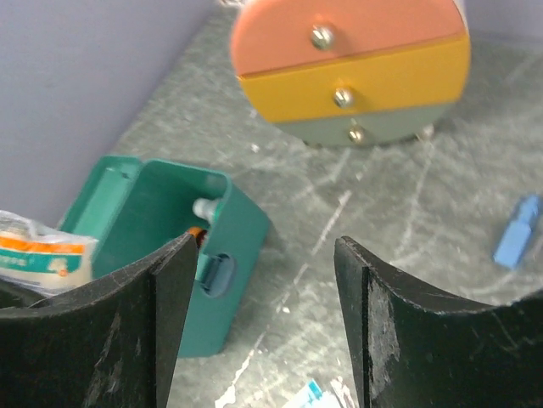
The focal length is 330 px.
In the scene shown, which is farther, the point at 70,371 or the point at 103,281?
the point at 103,281

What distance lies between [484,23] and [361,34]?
0.949ft

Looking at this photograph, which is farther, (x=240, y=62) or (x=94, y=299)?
(x=240, y=62)

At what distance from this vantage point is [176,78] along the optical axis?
2.312ft

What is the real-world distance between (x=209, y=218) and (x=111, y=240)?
0.129 m

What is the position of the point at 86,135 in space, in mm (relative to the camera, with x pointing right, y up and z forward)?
(-387, 133, 668)

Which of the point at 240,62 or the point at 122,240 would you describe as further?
the point at 122,240

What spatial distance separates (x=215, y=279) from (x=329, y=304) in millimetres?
145

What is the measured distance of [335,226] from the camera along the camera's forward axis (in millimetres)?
439

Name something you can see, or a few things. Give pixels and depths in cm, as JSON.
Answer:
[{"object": "cabinet", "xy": [352, 68], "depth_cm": 31.7}, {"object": "kit", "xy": [233, 229], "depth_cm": 39.1}]

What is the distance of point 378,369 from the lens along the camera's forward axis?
8.6 centimetres

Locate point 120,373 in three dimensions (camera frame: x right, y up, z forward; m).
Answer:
(-0.037, -0.041, 0.079)

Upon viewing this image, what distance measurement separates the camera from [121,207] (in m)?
0.429

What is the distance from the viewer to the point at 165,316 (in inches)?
4.31

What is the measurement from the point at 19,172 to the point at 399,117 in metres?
0.653

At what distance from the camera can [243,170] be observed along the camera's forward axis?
0.536 meters

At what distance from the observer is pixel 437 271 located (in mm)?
371

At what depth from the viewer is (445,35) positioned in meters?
0.274
